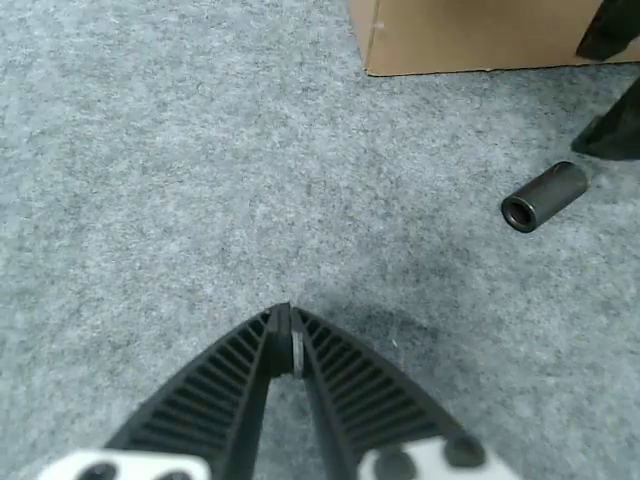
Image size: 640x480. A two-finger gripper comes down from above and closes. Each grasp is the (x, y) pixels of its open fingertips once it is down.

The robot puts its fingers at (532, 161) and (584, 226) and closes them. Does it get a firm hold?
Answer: Yes

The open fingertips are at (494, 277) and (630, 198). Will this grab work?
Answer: No

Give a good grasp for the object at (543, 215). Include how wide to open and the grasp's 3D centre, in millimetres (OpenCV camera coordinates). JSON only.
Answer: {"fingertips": [[507, 172], [574, 235]], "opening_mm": 40, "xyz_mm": [100, -17, 204]}

